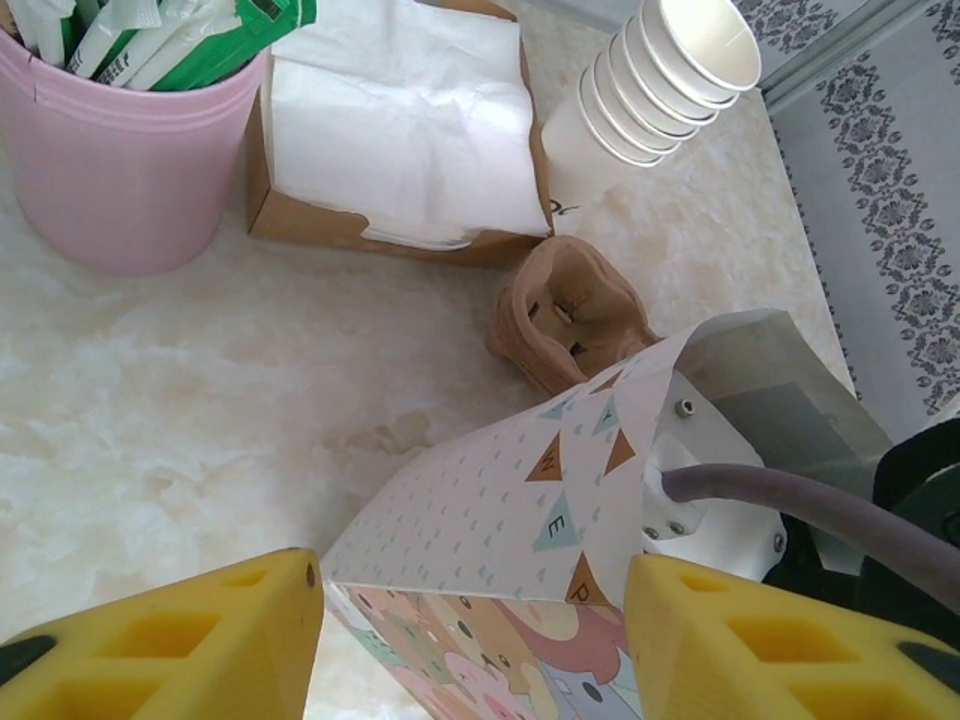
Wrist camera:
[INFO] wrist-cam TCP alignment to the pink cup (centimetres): 14.9 to the left, 3.7 up
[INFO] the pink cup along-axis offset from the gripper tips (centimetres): 18.6
